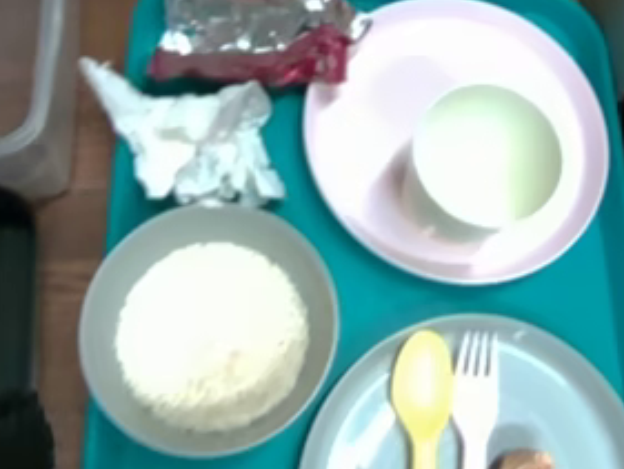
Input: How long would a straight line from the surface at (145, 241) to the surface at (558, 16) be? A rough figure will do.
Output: 304 millimeters
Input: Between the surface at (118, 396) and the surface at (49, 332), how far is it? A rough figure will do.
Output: 63 millimeters
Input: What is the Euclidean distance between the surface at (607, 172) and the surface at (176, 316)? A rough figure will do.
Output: 270 millimeters
